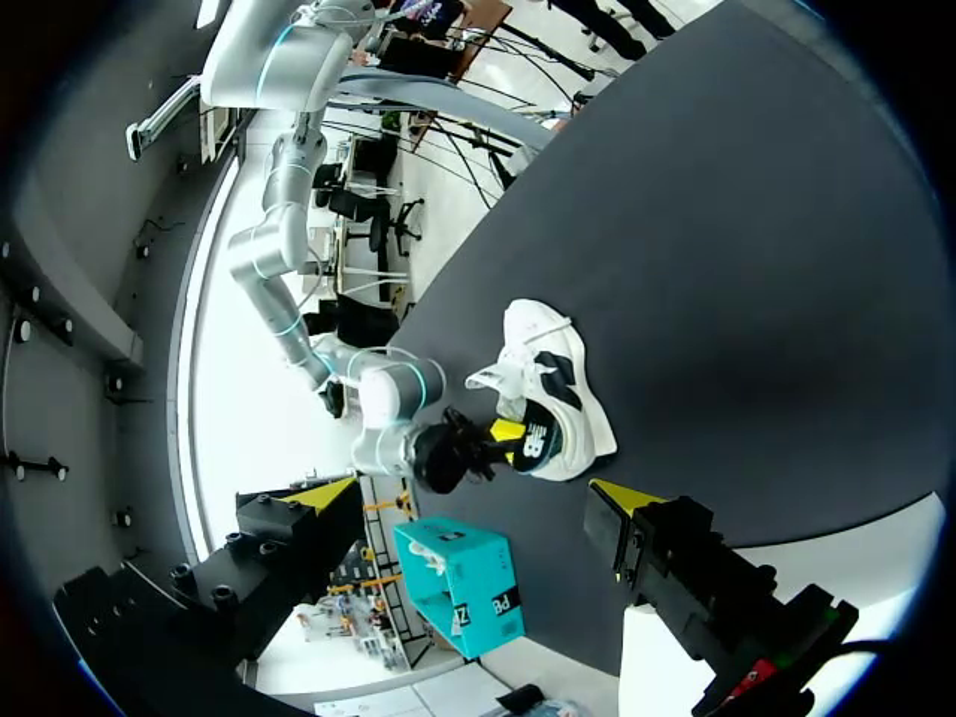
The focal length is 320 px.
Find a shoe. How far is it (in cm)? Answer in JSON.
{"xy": [539, 380], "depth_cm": 41.1}
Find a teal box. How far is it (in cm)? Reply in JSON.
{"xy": [469, 601], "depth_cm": 52.3}
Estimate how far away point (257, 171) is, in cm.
327.5
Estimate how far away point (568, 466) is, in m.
0.380
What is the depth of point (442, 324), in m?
0.838
